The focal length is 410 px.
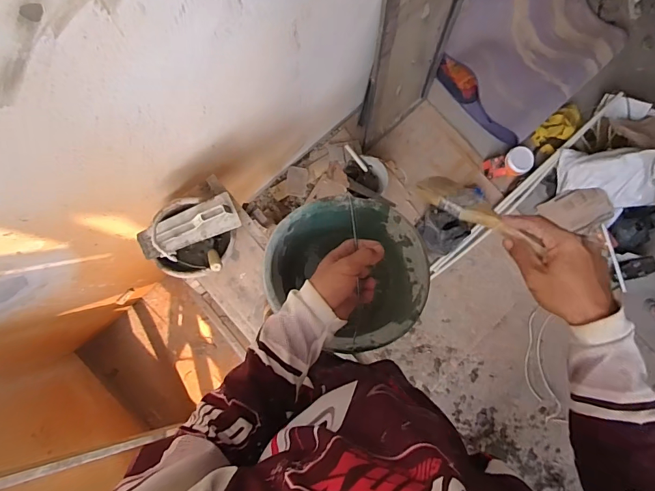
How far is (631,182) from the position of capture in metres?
2.37

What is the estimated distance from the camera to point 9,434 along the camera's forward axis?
138.7cm

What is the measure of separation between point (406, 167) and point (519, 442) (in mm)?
1740

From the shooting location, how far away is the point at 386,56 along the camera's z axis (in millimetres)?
1752

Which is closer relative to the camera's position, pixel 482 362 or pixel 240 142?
pixel 240 142

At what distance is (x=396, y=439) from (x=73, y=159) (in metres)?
0.91

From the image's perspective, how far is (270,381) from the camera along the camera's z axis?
45.5 centimetres

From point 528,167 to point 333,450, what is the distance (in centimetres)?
265.1

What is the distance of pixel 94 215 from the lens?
119.8 cm

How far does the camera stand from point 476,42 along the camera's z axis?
8.121ft

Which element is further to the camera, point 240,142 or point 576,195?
point 576,195

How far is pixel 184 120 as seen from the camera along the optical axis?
3.793 ft

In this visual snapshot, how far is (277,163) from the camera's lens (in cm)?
220.4

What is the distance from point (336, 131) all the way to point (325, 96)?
23.10 inches

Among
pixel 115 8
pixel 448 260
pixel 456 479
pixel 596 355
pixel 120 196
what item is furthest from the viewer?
pixel 448 260

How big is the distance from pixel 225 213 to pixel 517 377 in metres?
2.03

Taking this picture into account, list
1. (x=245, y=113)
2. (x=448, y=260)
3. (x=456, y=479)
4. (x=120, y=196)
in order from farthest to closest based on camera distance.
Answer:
1. (x=448, y=260)
2. (x=245, y=113)
3. (x=120, y=196)
4. (x=456, y=479)

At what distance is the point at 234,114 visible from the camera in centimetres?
135.0

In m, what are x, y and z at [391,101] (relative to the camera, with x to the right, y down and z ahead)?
(0.347, -0.780, 2.245)

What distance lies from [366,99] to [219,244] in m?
1.26

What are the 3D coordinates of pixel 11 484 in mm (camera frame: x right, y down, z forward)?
(-881, 665, 1156)

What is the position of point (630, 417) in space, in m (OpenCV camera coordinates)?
(0.279, 0.158, 0.382)

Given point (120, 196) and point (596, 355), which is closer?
point (596, 355)
